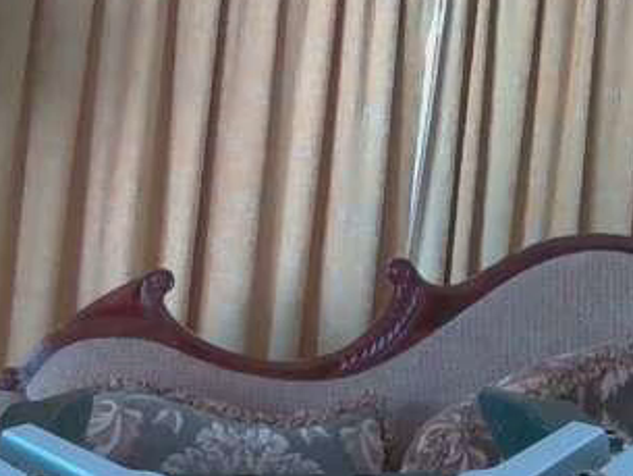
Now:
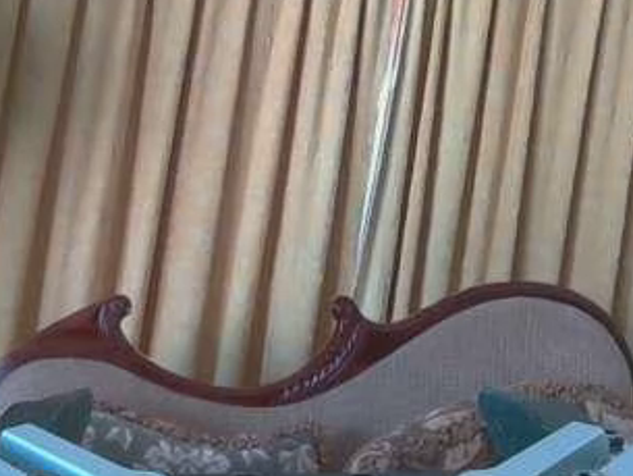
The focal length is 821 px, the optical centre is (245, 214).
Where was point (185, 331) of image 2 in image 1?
[234, 304]
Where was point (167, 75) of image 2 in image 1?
[199, 34]
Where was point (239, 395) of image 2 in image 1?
[294, 370]
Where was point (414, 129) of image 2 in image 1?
[465, 77]
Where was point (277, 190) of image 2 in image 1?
[322, 149]
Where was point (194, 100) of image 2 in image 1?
[229, 59]
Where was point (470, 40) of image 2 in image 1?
out of view
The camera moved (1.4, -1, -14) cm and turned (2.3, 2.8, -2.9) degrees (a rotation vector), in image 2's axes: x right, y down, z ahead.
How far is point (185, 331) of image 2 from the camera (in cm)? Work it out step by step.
In image 1: (234, 304)
Lens distortion: small
Corrected for the turn = (234, 304) rotated by (-2.3, -2.8, 2.9) degrees = (188, 336)
Disparity in y = 336 - 331 = 5 px, too small to triangulate
Estimated depth ~ 253.3 cm
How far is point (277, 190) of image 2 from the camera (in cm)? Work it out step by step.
In image 1: (322, 149)
Lens distortion: small
Corrected for the turn = (322, 149) rotated by (-2.3, -2.8, 2.9) degrees = (284, 185)
Disparity in x = 284 - 277 = 7 px, too small to triangulate
Estimated depth ~ 258.6 cm
